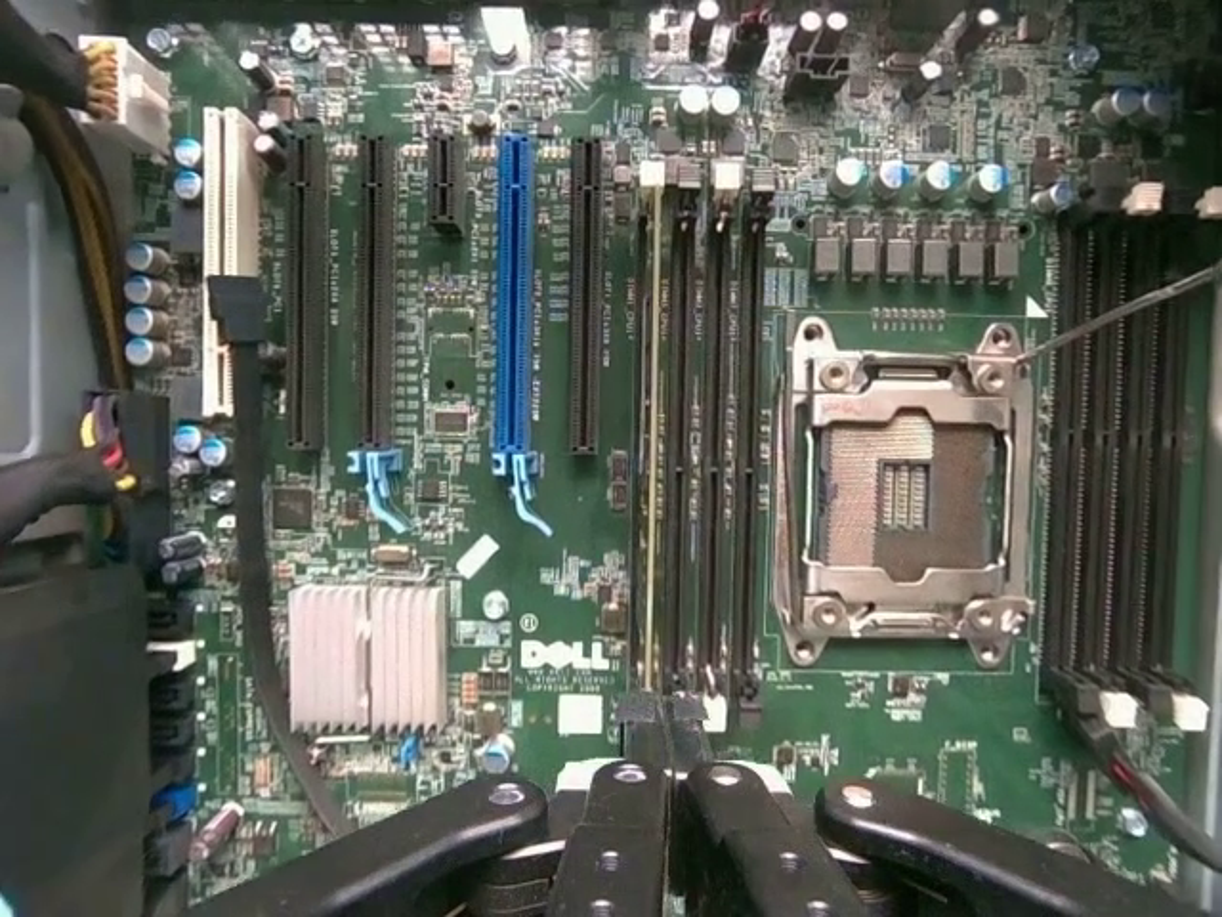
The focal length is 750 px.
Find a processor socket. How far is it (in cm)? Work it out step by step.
Location: (902, 495)
Edges: (901, 636), (904, 353)
Span in pixels = √((904 - 901)² + (636 - 353)²) = 283 px
Real span ≈ 8.3 cm
Distance = focal length · real span / span in pixels = 750 · 8.3 / 283 = 22.0 cm
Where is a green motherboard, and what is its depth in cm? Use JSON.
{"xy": [732, 230], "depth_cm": 21.9}
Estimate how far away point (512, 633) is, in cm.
22.8
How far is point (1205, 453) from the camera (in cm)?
22.4
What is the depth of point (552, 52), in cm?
22.1
